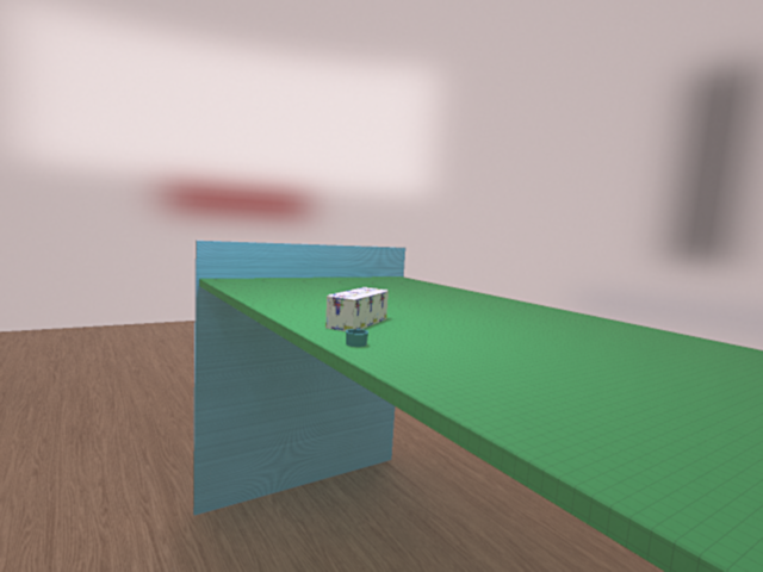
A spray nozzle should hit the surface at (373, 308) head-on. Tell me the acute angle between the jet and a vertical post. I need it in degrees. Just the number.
90
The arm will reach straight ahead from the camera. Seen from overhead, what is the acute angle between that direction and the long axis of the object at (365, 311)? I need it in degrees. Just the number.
24
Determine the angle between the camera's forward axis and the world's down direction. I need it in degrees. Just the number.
83
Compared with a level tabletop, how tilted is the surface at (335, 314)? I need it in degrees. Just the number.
90
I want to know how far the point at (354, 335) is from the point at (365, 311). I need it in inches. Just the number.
6.7
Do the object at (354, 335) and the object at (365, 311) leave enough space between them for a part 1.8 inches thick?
Yes.
